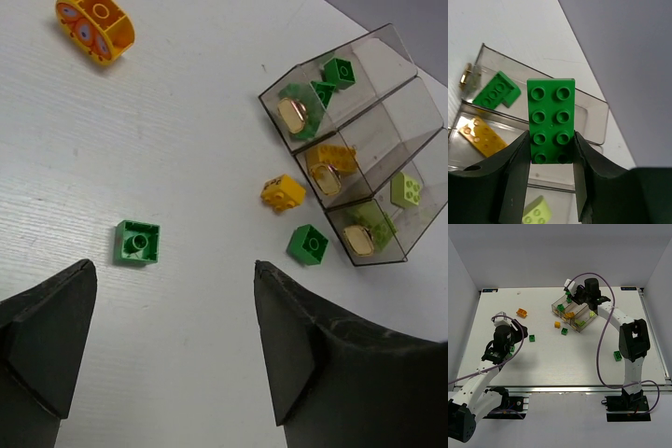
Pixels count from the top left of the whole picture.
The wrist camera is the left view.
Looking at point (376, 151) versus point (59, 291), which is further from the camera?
point (376, 151)

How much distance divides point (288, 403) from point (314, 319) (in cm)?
2.9

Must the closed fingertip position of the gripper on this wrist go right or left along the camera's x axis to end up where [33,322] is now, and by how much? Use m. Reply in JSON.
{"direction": "left", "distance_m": 0.026}

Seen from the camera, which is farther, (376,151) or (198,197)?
(376,151)

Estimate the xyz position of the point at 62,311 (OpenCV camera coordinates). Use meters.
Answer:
(-0.049, 0.027, 0.106)

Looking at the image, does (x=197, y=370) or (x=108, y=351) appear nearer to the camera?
(x=108, y=351)

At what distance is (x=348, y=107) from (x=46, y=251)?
437mm

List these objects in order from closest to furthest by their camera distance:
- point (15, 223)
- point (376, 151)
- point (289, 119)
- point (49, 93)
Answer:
point (15, 223) → point (49, 93) → point (289, 119) → point (376, 151)

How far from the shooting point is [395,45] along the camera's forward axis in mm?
520

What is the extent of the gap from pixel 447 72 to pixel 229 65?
1.506ft

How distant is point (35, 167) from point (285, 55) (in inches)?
13.50

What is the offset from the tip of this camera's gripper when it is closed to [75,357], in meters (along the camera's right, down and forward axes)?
(-0.029, 0.027, -0.029)

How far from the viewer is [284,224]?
1.358 feet

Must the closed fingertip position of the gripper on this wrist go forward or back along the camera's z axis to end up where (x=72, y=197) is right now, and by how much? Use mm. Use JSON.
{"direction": "forward", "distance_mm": 144}

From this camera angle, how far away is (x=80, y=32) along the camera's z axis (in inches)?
12.02

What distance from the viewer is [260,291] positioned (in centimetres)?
13.7

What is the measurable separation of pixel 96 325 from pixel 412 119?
1.685 ft

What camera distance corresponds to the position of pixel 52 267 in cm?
27.3

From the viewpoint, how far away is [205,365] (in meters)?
0.328

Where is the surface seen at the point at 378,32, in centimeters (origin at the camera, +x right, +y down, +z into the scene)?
(20.5, -25.5, 51.0)

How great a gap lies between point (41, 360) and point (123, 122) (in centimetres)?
27.7

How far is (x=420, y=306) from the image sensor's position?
0.518 meters

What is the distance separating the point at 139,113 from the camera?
0.342 meters

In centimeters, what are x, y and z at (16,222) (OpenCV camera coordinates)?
(-15.8, -0.1, 26.5)

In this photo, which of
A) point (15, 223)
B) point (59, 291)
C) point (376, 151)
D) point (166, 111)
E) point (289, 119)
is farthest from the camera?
point (376, 151)

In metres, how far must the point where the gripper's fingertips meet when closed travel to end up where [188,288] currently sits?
0.190

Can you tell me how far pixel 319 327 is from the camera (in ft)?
0.270
